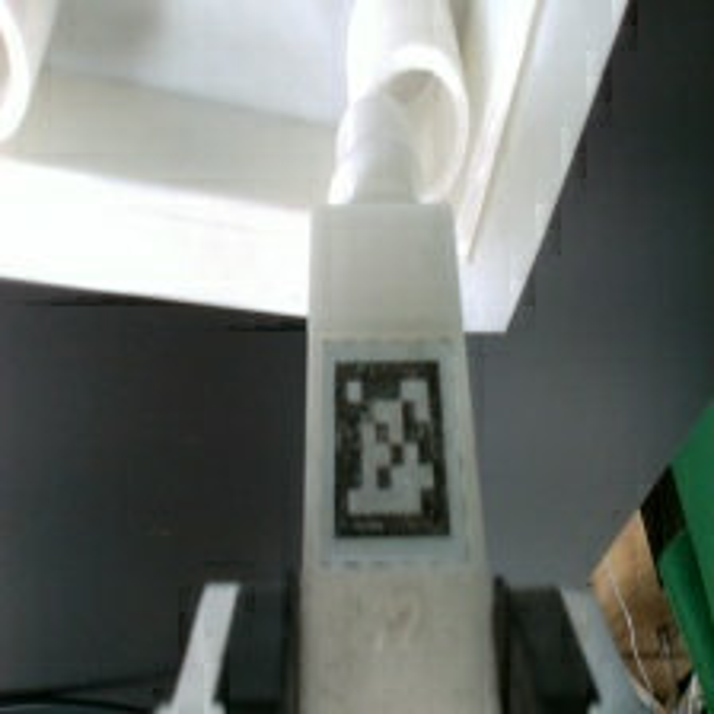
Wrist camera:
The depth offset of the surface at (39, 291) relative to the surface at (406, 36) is 6 centimetres.
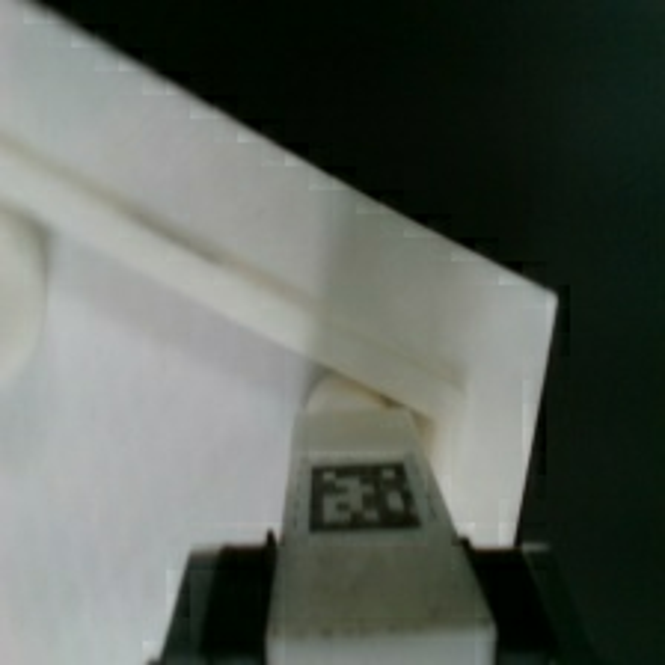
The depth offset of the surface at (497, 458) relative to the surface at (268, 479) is -3 centimetres.
